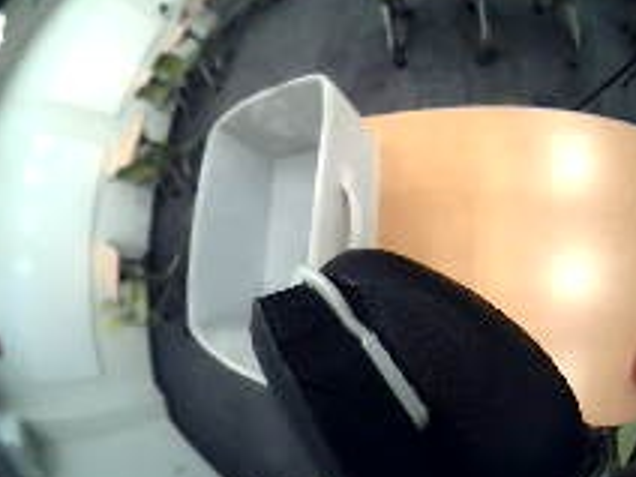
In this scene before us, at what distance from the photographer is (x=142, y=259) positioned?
207.1 cm

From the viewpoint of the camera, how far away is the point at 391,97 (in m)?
1.058

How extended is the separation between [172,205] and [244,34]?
2.064m

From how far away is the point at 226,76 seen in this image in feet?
6.218

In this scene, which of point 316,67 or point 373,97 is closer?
point 373,97

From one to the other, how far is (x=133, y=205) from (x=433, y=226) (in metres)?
2.663

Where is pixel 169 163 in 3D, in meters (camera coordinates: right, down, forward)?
(-1.305, -0.642, 1.740)

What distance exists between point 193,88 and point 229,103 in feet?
3.379

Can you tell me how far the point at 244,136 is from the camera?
0.351 metres

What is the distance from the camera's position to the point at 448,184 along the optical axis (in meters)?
0.288

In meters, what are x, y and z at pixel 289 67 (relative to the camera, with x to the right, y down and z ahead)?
(-0.206, -1.295, 1.472)

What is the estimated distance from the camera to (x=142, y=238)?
2070mm

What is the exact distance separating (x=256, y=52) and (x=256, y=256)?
7.424 ft

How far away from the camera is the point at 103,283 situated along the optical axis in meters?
1.455

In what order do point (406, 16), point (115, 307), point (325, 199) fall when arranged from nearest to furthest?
1. point (325, 199)
2. point (406, 16)
3. point (115, 307)

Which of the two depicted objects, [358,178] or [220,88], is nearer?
[358,178]

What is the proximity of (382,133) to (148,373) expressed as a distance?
123.70 inches

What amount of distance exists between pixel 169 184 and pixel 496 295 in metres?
2.526

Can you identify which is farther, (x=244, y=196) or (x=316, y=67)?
(x=316, y=67)

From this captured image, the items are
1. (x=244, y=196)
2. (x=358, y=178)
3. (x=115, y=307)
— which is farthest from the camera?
(x=115, y=307)

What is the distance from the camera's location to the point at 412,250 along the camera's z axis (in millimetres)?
310

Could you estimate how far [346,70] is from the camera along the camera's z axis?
3.998 feet

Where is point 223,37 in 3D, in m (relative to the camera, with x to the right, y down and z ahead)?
(-1.207, -2.583, 2.178)
